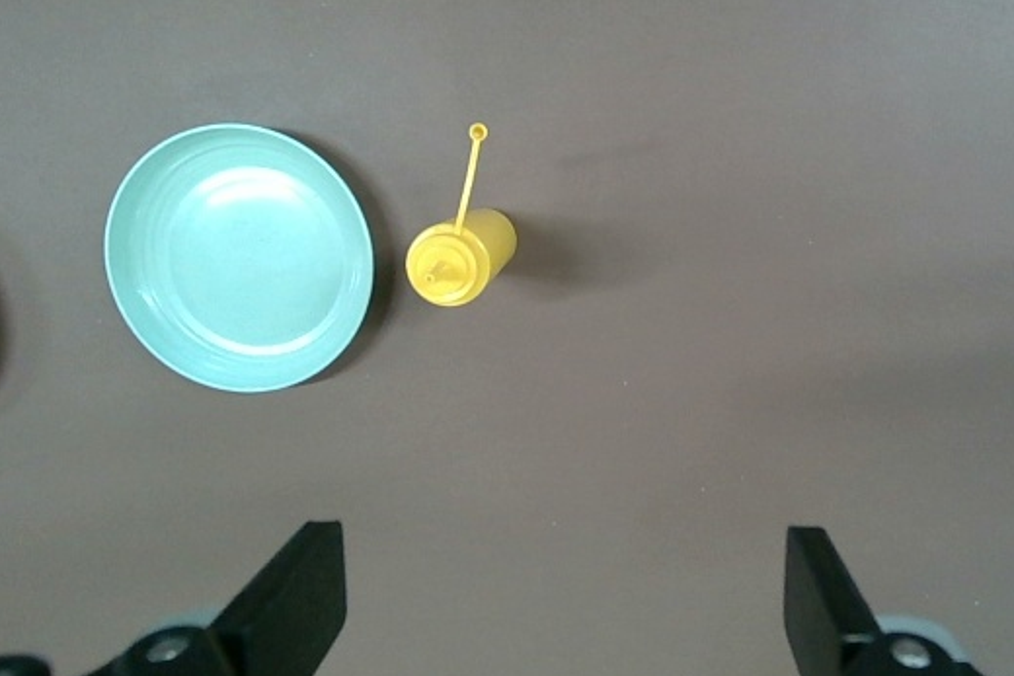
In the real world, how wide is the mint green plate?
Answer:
19.5 centimeters
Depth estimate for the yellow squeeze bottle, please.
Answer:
41.8 centimeters
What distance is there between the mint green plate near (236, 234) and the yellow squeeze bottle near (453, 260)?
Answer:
24.5 centimeters
